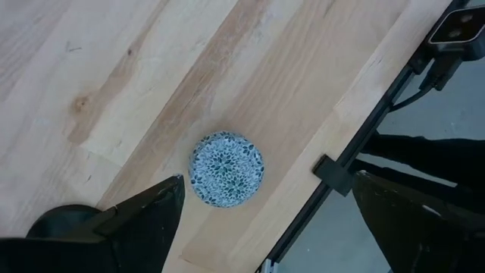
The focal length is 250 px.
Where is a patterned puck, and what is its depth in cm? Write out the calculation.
Pixel: (226, 168)
Endpoints: (189, 169), (264, 169)
Span in pixels = 264 − 189 = 75 px
Real span ≈ 6.2 cm
Distance = focal length × real span ÷ span in pixels = 250 × 6.2 ÷ 75 = 20.7 cm
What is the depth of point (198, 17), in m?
0.203
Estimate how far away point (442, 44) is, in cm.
25.8
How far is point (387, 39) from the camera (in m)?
0.263
